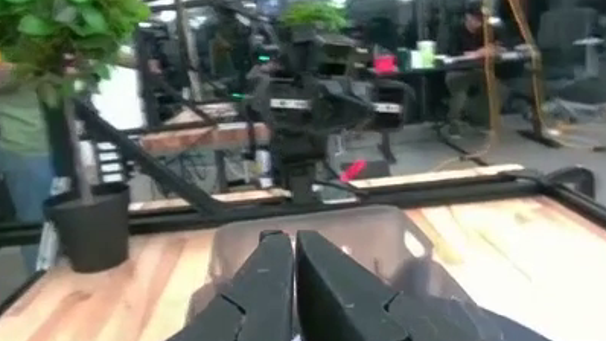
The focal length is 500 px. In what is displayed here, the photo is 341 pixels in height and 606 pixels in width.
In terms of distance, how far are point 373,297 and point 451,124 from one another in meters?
4.724

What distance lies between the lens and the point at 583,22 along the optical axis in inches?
177.29

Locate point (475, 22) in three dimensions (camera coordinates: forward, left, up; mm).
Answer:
(4571, -1521, 1320)

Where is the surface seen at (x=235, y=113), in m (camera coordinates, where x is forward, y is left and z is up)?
(1.953, 0.272, 0.226)

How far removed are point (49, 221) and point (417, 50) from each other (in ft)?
13.087

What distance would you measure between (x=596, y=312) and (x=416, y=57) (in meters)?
4.004

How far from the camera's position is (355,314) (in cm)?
7.0

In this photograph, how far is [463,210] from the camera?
2.434 ft

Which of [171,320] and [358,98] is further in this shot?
[358,98]

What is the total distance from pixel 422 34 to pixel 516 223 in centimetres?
423.9

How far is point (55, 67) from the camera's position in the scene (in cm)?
57.5

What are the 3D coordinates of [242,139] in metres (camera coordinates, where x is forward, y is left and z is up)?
(1.740, 0.215, 0.110)

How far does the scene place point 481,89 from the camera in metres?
4.472

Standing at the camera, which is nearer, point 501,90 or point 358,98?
point 358,98

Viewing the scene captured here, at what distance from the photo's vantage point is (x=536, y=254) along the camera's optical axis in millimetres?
583

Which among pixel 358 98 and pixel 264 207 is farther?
pixel 264 207

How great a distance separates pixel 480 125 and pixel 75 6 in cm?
444.3

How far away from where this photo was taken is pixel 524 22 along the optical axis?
456.4cm

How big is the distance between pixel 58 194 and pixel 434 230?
522 millimetres

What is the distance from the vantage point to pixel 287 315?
69 millimetres

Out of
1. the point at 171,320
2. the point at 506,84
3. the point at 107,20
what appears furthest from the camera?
the point at 506,84

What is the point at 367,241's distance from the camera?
1.781 feet

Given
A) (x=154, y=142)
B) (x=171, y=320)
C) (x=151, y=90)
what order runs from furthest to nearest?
(x=151, y=90)
(x=154, y=142)
(x=171, y=320)
